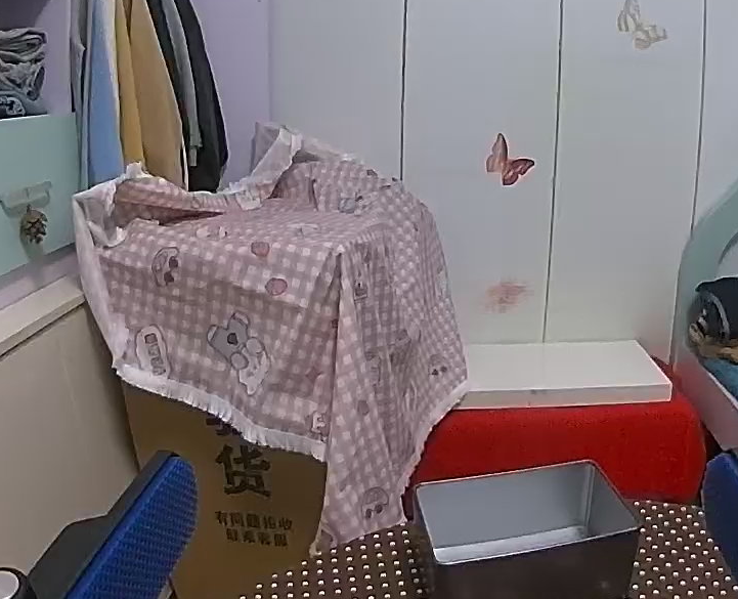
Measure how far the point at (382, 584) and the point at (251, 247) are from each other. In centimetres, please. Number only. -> 61.4
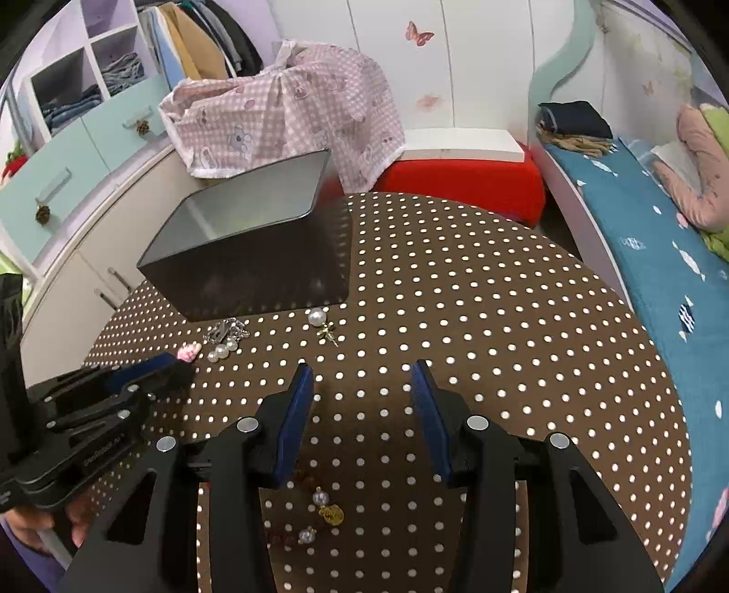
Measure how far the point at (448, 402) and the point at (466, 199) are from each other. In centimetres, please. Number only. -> 117.6
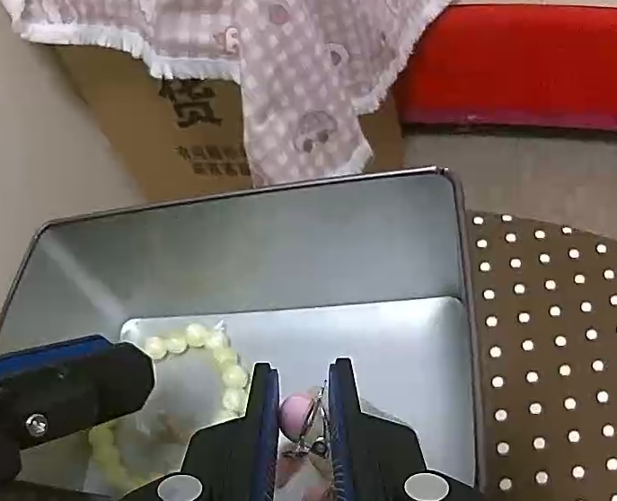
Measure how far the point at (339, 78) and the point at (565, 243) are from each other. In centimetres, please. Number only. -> 56.9
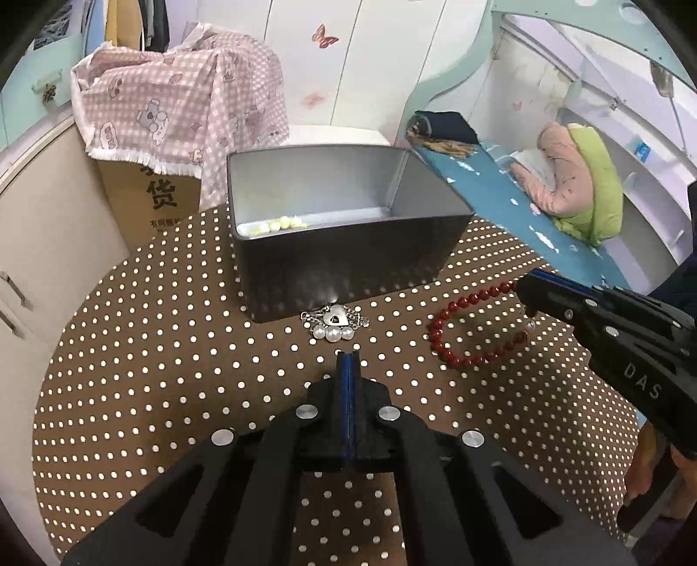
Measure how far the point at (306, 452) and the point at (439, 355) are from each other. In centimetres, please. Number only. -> 12.1
